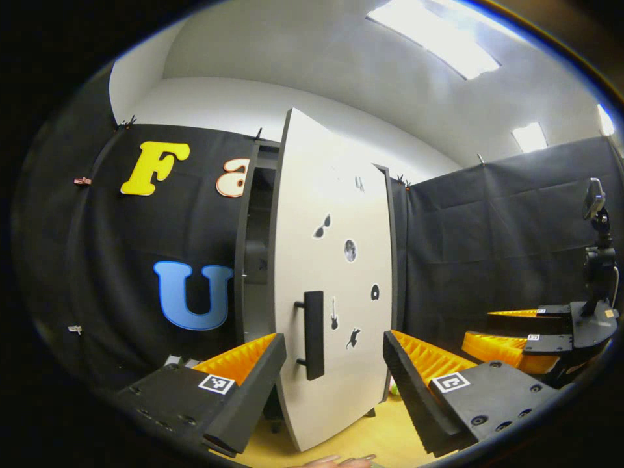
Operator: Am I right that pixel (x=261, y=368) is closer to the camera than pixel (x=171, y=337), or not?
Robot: Yes
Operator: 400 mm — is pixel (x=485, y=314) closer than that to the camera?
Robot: No
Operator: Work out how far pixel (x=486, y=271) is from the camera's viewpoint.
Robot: The camera is 861 mm from pixel (x=486, y=271).
